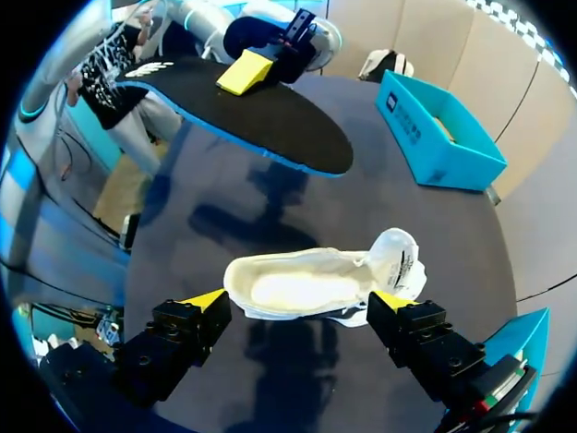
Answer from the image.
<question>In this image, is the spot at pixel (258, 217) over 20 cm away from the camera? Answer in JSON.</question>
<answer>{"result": true}</answer>
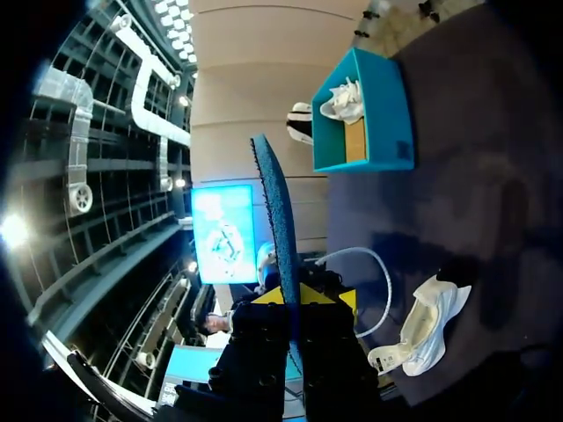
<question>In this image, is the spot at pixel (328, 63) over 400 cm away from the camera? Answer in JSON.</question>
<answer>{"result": false}</answer>
